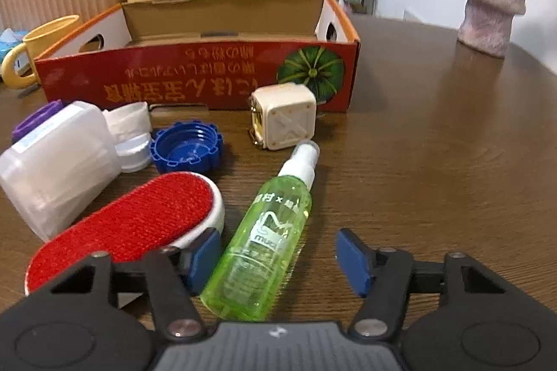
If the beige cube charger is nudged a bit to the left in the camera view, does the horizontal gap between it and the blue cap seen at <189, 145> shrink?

yes

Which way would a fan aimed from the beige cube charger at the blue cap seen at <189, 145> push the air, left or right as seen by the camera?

left

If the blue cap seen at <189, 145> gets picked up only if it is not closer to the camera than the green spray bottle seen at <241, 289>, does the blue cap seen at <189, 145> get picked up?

yes

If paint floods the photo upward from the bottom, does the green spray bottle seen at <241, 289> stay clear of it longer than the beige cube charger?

no

